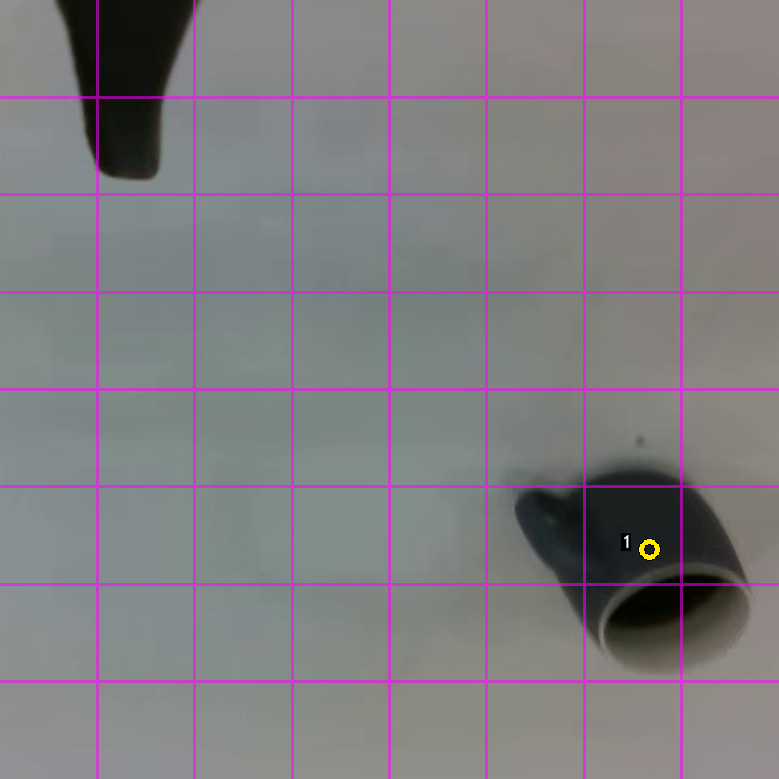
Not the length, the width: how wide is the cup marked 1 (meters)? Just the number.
0.097
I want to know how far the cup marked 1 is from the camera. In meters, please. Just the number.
0.523
